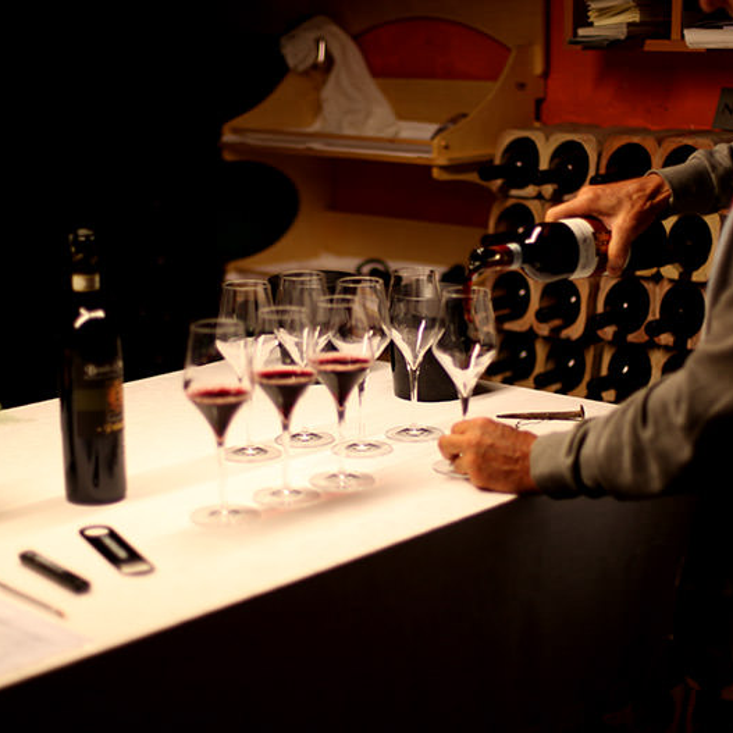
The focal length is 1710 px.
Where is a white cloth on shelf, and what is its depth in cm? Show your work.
Pixel: (341, 82)
Edge pixels: (302, 24), (379, 137)
Apparent size = √((379 − 302)² + (137 − 24)²) = 137 px
Real size ≈ 29.9 cm
Distance from the camera = focal length × real size ÷ apparent size = 1710 × 29.9 ÷ 137 = 373.2 cm
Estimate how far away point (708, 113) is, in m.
3.187
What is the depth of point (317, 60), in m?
3.769
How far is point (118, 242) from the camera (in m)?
3.703
